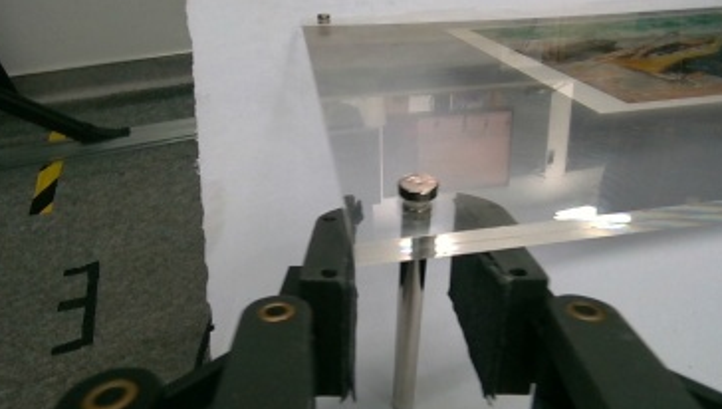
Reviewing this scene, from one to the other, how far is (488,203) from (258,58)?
0.22 meters

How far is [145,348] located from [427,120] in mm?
866

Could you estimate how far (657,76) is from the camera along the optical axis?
0.15 m

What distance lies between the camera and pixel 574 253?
0.16m

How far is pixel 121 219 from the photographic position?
1039 millimetres

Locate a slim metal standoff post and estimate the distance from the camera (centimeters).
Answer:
[407, 328], 10.3 centimeters

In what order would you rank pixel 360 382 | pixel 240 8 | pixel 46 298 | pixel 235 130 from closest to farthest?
1. pixel 360 382
2. pixel 235 130
3. pixel 240 8
4. pixel 46 298

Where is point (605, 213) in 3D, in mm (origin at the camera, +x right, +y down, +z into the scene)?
(51, 2, 88)

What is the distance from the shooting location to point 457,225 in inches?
2.89

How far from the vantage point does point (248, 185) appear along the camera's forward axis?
7.25 inches

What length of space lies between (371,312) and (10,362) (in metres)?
0.96

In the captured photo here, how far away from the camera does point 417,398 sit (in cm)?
12.2

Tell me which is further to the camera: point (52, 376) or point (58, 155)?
point (58, 155)

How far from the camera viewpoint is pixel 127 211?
3.463ft

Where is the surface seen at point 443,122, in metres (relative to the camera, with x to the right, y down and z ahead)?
(0.023, -0.022, 0.118)

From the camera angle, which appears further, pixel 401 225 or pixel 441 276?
pixel 441 276

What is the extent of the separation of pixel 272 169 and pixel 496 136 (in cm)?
11.3

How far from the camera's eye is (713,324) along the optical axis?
0.14 metres
